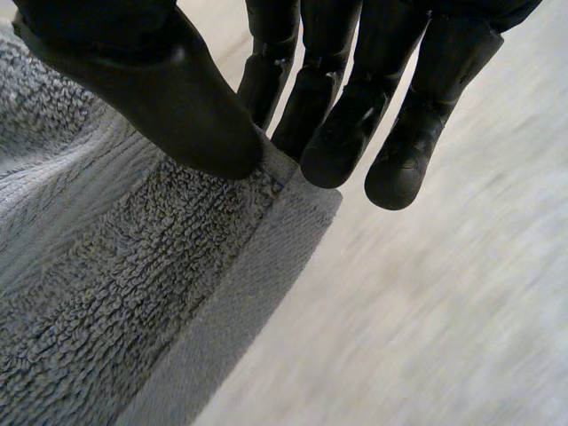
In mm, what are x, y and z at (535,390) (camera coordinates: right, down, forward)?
(381, 270, 518)

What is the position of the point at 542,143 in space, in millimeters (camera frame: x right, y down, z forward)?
(474, -121, 627)

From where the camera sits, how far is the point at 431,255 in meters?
0.56

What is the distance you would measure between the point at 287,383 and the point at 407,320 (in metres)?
0.20

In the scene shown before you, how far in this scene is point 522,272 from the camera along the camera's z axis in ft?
1.85

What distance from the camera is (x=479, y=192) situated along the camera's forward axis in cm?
59.2

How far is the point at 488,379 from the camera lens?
20.42 inches

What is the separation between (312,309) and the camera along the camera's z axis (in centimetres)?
52.0

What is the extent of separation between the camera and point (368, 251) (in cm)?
54.8

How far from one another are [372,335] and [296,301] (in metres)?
0.12

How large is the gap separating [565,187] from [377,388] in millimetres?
476

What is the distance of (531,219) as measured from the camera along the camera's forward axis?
0.59 meters

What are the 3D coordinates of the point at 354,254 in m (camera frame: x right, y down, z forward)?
(0.115, 0.069, 0.545)

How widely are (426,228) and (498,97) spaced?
0.31 metres

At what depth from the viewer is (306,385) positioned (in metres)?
0.50

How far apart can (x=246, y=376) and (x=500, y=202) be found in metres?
0.50

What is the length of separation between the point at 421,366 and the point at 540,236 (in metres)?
0.30

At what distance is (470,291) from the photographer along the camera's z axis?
54.7 cm
